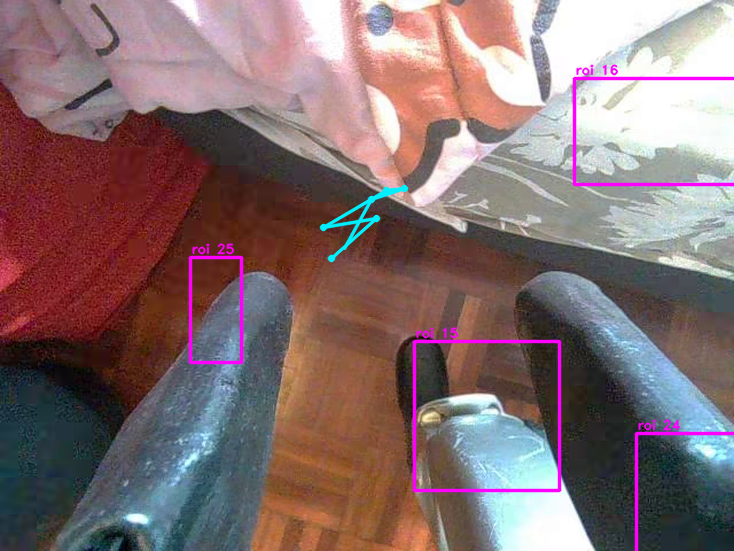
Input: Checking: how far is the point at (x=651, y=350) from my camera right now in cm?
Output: Approximately 6.8 centimetres.
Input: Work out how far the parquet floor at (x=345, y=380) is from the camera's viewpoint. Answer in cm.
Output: Approximately 66.8 centimetres.
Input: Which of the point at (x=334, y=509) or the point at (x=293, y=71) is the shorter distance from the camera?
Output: The point at (x=293, y=71).
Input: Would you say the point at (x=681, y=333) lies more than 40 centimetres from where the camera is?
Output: Yep.
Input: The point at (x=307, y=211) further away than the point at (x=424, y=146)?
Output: Yep.
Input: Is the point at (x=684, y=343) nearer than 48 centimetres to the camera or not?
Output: Nope.
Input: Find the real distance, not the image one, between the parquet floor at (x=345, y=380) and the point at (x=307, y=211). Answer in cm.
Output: Approximately 25.4 centimetres.
